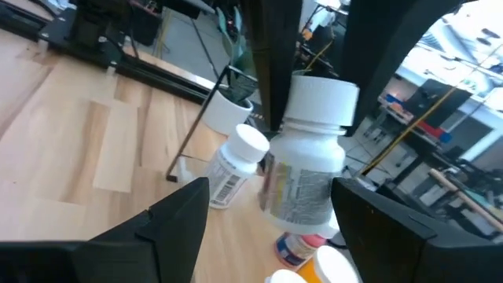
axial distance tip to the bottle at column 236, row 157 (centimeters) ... 15.0
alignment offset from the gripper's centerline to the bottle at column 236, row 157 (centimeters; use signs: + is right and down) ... [-2.5, 5.3]
